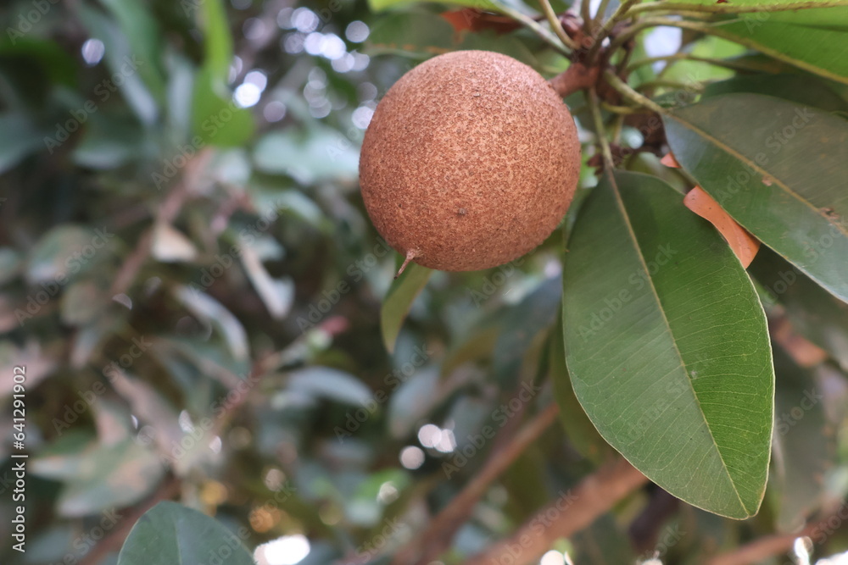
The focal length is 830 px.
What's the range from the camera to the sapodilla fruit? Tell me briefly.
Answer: The depth is 21.9 cm.
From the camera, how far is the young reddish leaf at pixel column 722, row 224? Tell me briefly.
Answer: Approximately 23.4 cm.
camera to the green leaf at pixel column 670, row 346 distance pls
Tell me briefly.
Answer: Roughly 22.6 cm from the viewpoint.
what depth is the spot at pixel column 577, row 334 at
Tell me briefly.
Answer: Estimated at 23.4 cm.
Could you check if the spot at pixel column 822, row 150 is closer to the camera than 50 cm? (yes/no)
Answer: yes
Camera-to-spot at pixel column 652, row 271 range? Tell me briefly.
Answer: Close to 24.1 cm.
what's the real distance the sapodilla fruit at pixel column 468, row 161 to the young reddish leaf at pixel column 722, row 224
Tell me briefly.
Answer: About 7.6 cm.
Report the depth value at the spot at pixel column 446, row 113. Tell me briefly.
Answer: It's 22.3 cm away.
